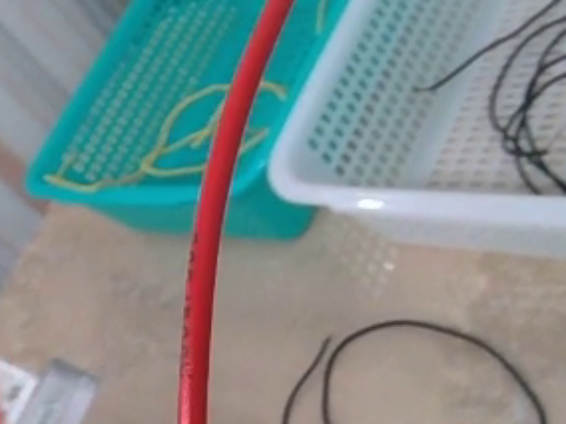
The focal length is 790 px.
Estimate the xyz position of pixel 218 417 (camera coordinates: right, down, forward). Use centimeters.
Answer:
(-4.5, 14.4, 53.7)

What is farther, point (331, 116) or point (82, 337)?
point (82, 337)

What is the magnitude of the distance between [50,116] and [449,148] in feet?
1.683

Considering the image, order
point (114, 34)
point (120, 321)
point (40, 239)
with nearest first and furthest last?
point (120, 321)
point (114, 34)
point (40, 239)

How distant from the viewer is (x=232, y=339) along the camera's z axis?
57.5cm

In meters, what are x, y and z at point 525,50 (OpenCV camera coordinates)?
(0.171, -0.113, 0.599)

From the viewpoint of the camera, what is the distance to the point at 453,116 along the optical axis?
59.3 cm

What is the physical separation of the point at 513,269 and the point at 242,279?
20.6 centimetres

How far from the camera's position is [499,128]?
0.560m

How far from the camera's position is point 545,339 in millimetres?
457

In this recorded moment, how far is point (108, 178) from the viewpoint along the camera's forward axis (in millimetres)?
712

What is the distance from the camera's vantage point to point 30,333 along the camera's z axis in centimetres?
70.6

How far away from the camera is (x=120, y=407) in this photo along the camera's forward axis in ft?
1.929

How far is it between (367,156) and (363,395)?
6.42 inches

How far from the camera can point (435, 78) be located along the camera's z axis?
0.600 metres

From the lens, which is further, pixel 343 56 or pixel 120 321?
pixel 120 321

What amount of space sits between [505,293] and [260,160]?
6.76 inches

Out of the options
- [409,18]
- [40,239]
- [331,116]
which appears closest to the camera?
[331,116]

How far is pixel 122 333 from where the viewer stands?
64.0 cm

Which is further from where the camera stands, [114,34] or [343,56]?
[114,34]

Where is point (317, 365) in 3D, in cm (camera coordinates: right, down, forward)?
(2.3, 10.3, 52.3)

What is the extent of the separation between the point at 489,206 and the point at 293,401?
19.4 centimetres

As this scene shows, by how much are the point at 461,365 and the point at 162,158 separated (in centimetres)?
36.5
